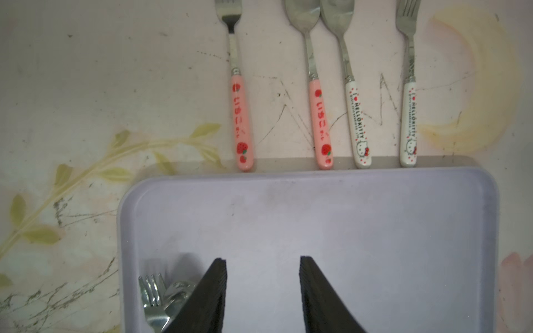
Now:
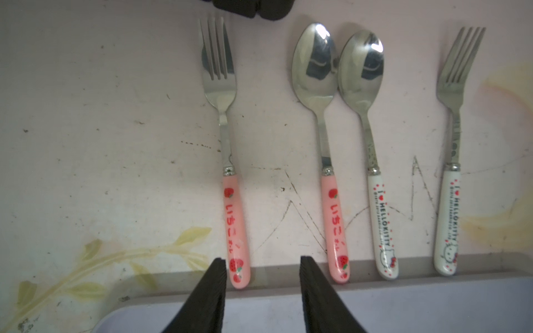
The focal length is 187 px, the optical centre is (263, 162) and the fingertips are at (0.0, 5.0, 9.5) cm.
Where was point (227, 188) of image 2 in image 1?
[235, 84]
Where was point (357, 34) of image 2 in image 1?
out of view
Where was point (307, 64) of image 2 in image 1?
out of view
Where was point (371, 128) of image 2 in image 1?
[347, 49]
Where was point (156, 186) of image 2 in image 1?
[176, 87]
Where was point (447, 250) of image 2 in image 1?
[408, 144]
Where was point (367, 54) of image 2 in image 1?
out of view
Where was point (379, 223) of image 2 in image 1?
[355, 120]
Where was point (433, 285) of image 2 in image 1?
[398, 170]
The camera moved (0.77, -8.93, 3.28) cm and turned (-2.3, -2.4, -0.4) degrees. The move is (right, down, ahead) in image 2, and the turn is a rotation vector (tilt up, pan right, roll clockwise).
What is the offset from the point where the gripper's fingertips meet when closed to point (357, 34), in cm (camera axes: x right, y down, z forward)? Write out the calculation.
Match in image 1: out of view, so can't triangulate
Estimated depth ≈ 12.8 cm
Right of the camera ≈ 6.4 cm
Down from the camera ≈ -8.2 cm
Offset = (right, down, depth) − fingertips = (6.4, -8.2, 12.8) − (0.0, 5.0, 9.5) = (6.4, -13.2, 3.3) cm
Would closing now pinch that exact spot? no
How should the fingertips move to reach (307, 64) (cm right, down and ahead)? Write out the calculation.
Match in image 1: out of view, so can't triangulate
Estimated depth ≈ 13.2 cm
Right of the camera ≈ 3.1 cm
Down from the camera ≈ -6.5 cm
Offset = (right, down, depth) − fingertips = (3.1, -6.5, 13.2) − (0.0, 5.0, 9.5) = (3.1, -11.5, 3.7) cm
Would closing now pinch that exact spot? no
